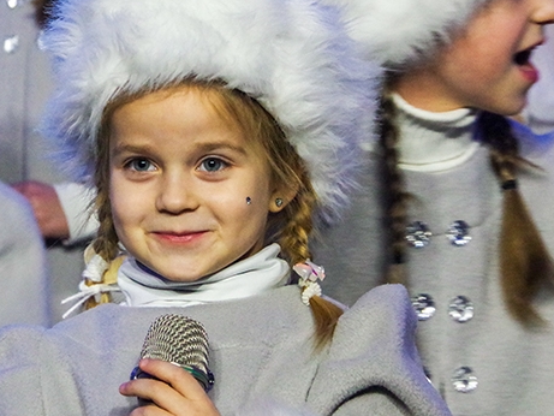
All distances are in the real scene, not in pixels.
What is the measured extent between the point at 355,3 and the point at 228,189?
0.94 meters

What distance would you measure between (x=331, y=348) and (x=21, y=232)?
5.30 feet

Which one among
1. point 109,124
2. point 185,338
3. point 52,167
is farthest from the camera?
point 52,167

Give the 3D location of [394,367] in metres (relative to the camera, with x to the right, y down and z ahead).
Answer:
(0.16, 0.22, 3.92)

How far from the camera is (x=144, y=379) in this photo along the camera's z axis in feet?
11.7

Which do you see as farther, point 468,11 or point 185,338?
point 468,11

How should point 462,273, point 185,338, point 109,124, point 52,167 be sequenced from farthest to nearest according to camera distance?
point 52,167
point 462,273
point 109,124
point 185,338

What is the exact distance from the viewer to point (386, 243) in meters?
5.14

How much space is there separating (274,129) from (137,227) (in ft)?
0.93

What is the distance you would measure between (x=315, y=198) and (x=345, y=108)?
0.16 metres

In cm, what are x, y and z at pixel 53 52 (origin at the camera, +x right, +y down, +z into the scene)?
(-35, -24, 443)

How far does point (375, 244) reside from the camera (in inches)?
203

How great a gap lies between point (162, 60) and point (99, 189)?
0.42m

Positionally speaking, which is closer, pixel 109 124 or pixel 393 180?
pixel 109 124

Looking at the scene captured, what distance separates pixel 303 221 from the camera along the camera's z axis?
4372 mm

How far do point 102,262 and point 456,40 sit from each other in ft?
2.93

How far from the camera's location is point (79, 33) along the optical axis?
14.1 ft

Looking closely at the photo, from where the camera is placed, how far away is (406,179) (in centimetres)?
517

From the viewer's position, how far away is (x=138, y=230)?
410 cm

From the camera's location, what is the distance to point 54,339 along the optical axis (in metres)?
4.12

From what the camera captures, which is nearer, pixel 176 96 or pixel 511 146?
pixel 176 96

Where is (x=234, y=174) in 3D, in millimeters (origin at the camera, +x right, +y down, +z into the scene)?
(-60, -48, 4098)

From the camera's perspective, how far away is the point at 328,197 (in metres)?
4.40
